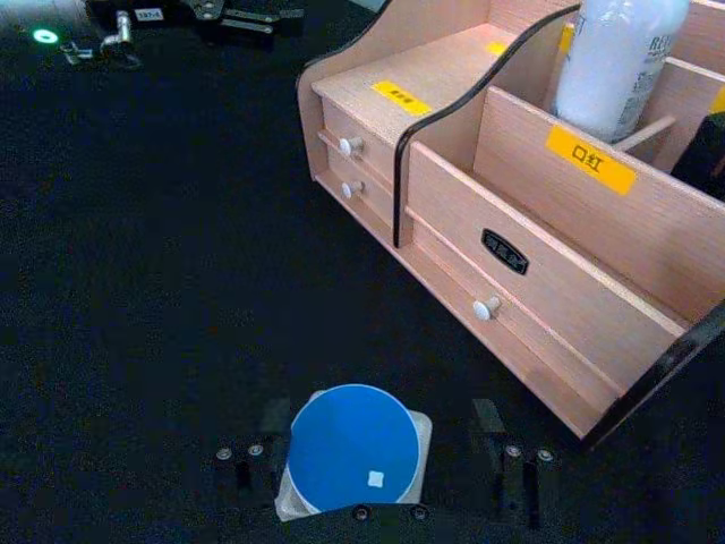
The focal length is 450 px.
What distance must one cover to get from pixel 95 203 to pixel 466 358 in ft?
1.047

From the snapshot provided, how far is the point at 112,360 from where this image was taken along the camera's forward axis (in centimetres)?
27.0

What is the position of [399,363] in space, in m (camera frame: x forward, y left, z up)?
(0.261, -0.023, -0.053)

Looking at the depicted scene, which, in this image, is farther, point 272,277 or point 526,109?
point 272,277

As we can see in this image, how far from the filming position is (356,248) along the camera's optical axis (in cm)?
32.2

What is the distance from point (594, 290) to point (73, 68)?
61.5 centimetres

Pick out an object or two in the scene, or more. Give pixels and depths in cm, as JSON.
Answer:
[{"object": "flat round blue lid", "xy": [352, 449], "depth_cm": 17.6}]

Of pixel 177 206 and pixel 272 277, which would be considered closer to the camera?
pixel 272 277

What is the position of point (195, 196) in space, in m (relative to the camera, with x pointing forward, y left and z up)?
(0.368, 0.136, 0.063)

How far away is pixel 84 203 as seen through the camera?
368 millimetres

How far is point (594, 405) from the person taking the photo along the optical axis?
8.91 inches

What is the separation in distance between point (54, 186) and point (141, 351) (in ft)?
0.693

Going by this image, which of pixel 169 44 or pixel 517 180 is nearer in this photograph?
pixel 517 180

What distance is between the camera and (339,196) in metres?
0.351

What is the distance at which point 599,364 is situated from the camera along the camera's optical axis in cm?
20.2

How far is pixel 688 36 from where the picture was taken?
0.849ft

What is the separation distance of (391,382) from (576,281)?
0.114 metres

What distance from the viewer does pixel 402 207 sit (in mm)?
285
